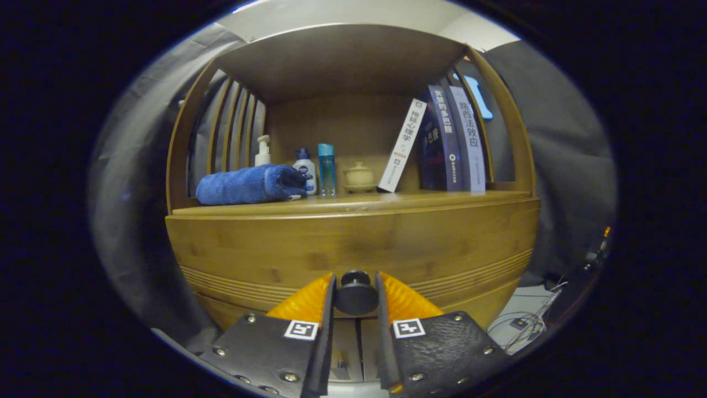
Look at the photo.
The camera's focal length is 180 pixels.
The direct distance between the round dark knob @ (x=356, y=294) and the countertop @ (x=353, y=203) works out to 9cm.
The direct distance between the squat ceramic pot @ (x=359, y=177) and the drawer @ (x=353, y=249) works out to 28cm.
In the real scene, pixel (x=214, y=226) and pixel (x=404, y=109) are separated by 60cm, point to point.
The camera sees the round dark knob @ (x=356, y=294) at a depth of 12cm.
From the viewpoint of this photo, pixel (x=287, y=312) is 8cm away.
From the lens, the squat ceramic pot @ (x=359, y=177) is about 41cm away.
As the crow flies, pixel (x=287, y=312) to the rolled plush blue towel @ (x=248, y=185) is 20cm.
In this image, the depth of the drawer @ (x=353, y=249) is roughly 15cm.
